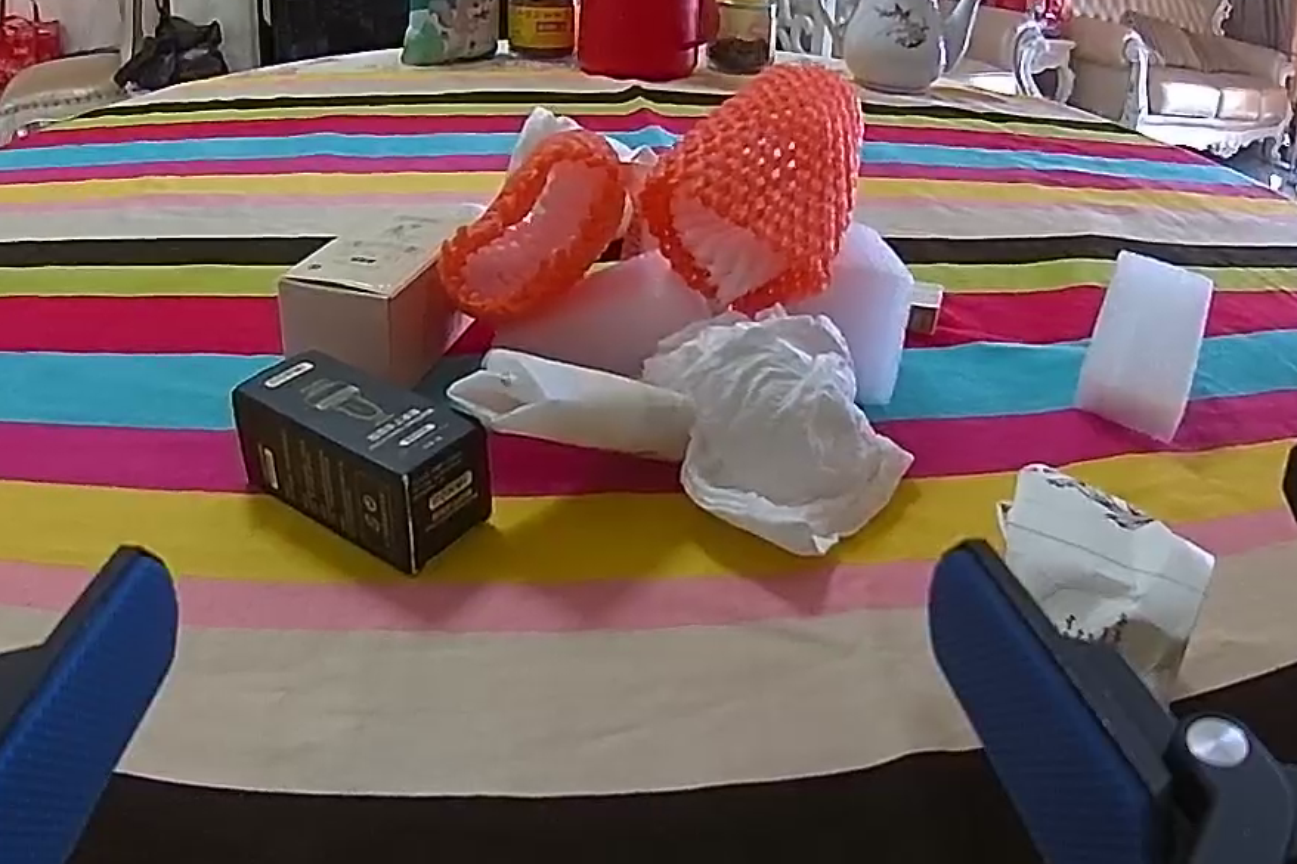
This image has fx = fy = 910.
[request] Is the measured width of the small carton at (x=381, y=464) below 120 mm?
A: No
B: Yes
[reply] B: Yes
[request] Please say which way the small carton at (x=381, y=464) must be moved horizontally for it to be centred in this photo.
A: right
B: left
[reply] A: right
